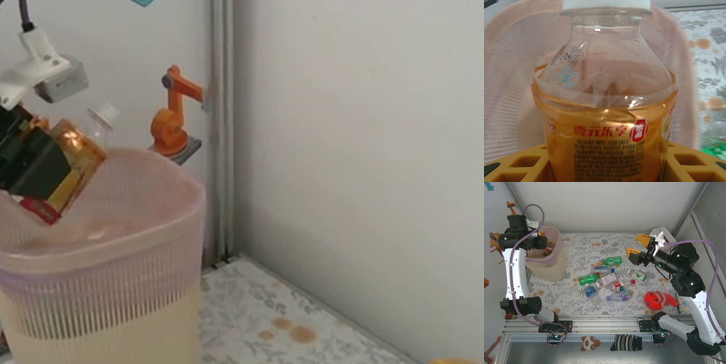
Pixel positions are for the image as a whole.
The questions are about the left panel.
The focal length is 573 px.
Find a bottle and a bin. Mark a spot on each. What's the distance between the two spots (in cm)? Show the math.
Bottle: pixel (78, 138), depth ~ 52.9 cm
Bin: pixel (99, 315), depth ~ 56.6 cm
Offset in the image plane ~ 17.3 cm
Depth offset = 56.6 - 52.9 = 3.7 cm
Straight-line distance = sqrt(offset in the image plane**2 + depth offset**2) = sqrt(17.3**2 + 3.7**2) = 17.7 cm
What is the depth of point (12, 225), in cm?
68.9
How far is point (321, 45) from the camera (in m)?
0.851
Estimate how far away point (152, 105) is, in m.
0.936
